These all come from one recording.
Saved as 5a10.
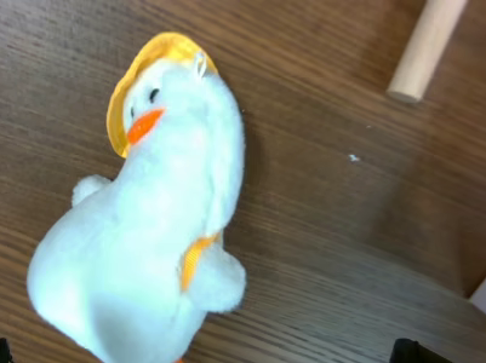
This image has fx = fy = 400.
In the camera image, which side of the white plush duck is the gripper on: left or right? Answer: Right.
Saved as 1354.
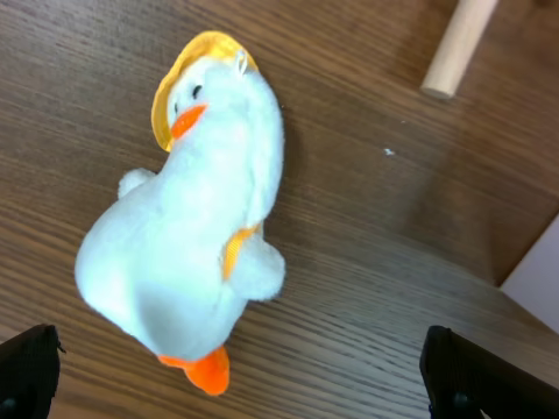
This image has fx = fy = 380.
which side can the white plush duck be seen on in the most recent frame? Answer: Left.
